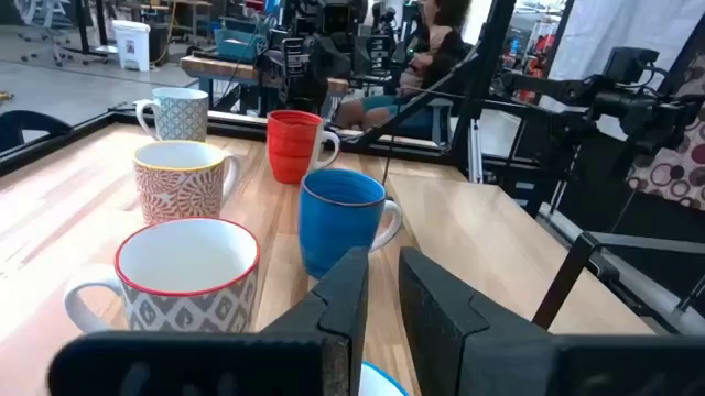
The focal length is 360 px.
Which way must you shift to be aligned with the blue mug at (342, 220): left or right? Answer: left
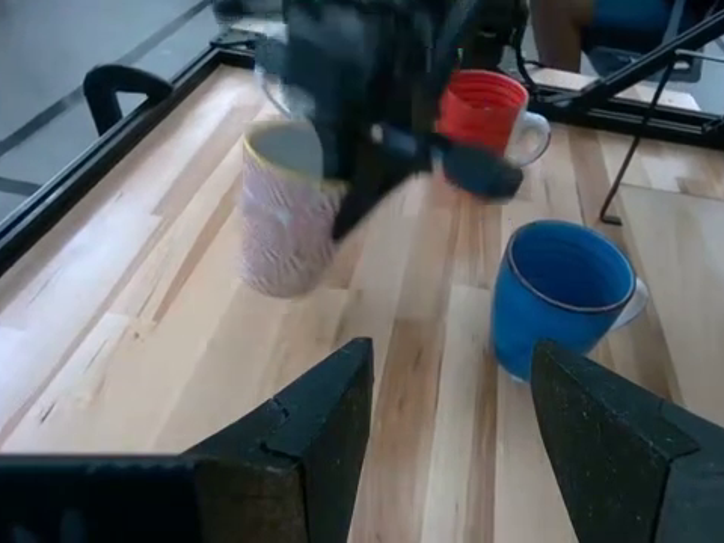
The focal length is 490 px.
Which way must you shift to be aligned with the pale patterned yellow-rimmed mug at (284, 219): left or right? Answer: left
